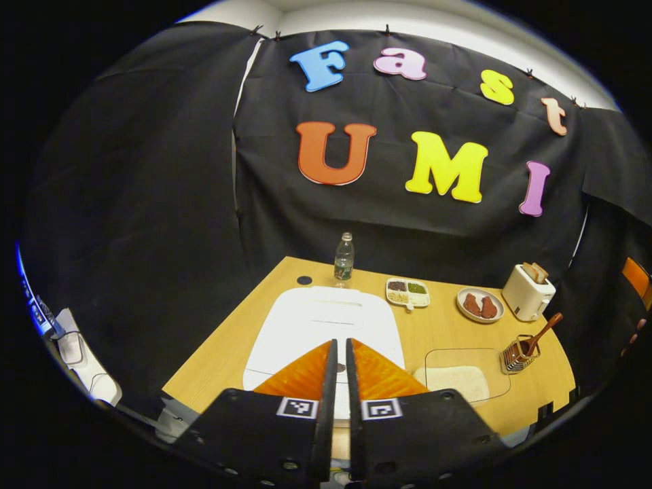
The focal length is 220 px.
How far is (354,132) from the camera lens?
743 mm

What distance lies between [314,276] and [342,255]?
19.3cm

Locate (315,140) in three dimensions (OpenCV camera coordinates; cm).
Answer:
(-5.3, -47.7, 78.6)

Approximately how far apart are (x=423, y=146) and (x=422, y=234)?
0.410 metres

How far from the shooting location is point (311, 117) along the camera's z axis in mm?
748

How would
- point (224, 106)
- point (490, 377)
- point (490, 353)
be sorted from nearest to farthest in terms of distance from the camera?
1. point (490, 377)
2. point (490, 353)
3. point (224, 106)

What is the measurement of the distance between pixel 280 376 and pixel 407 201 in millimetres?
840

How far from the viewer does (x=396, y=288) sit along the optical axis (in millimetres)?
695

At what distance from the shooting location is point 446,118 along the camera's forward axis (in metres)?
0.626

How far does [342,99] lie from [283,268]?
0.807m

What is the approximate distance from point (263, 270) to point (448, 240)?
0.877 m

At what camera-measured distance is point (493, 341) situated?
0.441 meters

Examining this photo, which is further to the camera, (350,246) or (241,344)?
(350,246)

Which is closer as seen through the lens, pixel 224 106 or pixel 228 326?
pixel 228 326

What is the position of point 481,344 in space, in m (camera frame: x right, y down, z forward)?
(0.435, 0.330, 0.440)

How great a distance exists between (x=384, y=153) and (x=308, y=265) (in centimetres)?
58.3

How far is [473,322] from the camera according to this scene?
528mm

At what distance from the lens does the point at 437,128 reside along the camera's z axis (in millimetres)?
658

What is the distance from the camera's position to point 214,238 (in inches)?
33.89

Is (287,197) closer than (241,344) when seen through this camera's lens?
No

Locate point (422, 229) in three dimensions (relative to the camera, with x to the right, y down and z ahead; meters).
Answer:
(0.386, -0.072, 0.813)

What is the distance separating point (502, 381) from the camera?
293mm

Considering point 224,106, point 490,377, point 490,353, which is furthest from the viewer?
point 224,106
